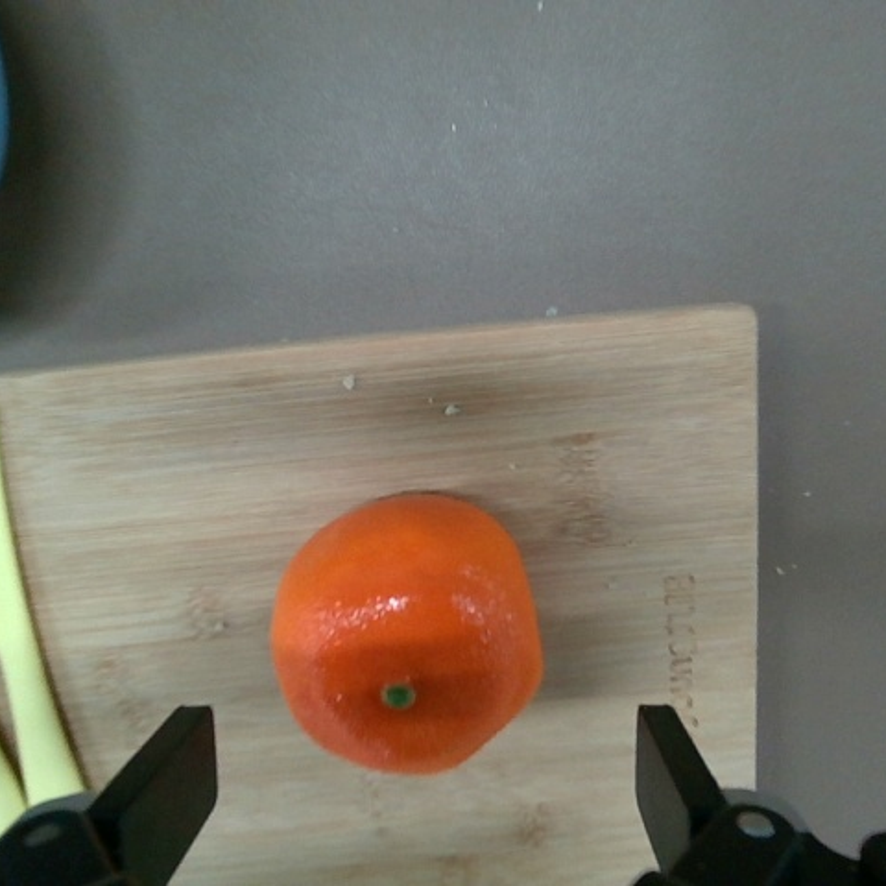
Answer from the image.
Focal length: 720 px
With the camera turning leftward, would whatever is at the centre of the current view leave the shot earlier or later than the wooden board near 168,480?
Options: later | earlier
earlier

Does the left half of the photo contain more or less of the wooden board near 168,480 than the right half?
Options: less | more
more

